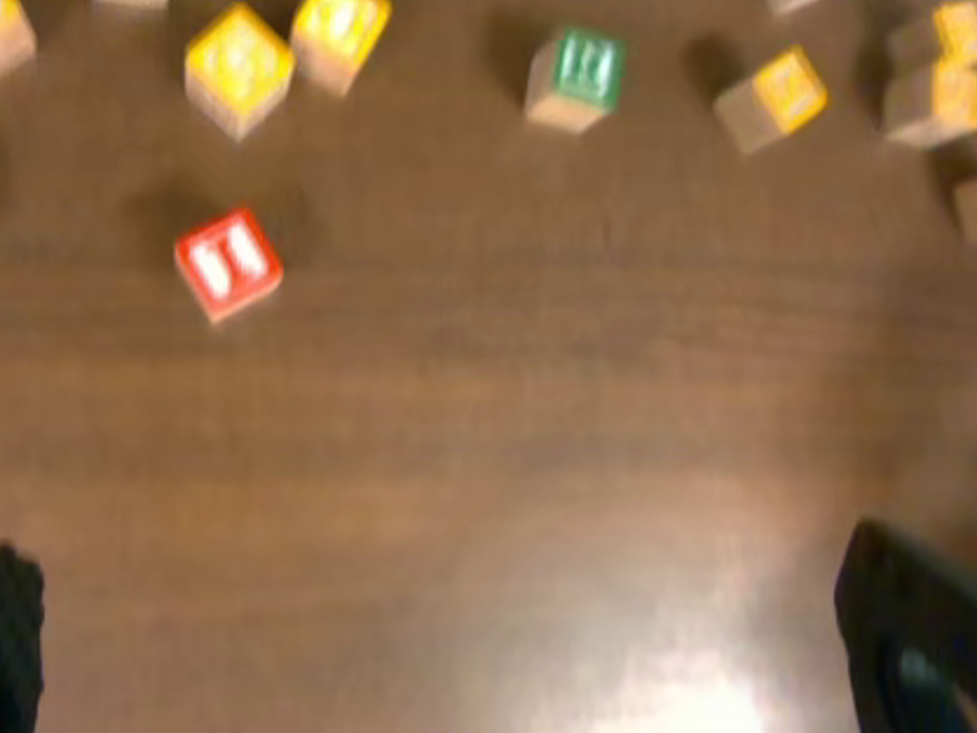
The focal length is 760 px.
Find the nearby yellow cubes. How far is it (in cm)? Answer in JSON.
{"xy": [240, 71], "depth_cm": 29.3}
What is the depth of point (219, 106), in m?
0.30
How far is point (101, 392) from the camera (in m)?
0.29
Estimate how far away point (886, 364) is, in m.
0.40
